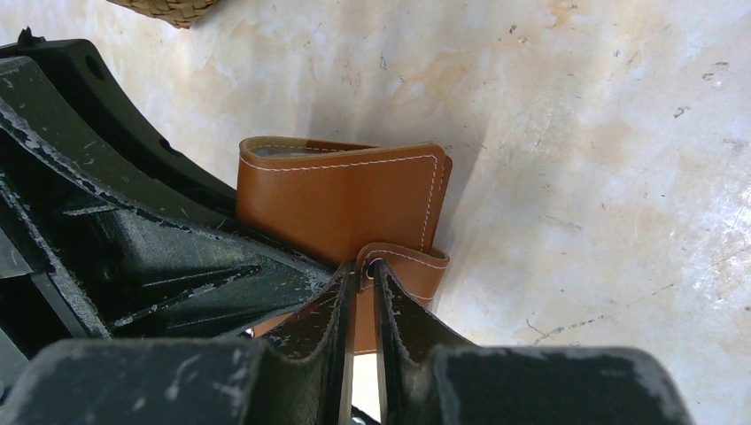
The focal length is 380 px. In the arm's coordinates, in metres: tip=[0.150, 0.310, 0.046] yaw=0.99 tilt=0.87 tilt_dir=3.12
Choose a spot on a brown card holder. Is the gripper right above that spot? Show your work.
Brown card holder: pixel (343, 198)
Going straight down, the gripper lands at: (365, 267)
Error right in the picture ≈ 0.002 m
Error up in the picture ≈ 0.029 m
Picture right, in the arm's axes = (cos(yaw), sin(yaw)) = (cos(0.99), sin(0.99)) = (0.549, 0.836)
Picture up, in the arm's axes = (-sin(yaw), cos(yaw)) = (-0.836, 0.549)
Move = error right · picture right + error up · picture up = 0.002 · (0.549, 0.836) + 0.029 · (-0.836, 0.549) = (-0.023, 0.018) m
Target = tip + move = (0.150, 0.310) + (-0.023, 0.018) = (0.127, 0.328) m
Length of the move = √((-0.023)² + 0.018²) = 0.029 m
Lined up (within 0.02 m)? 0.029 ≥ 0.02, so no
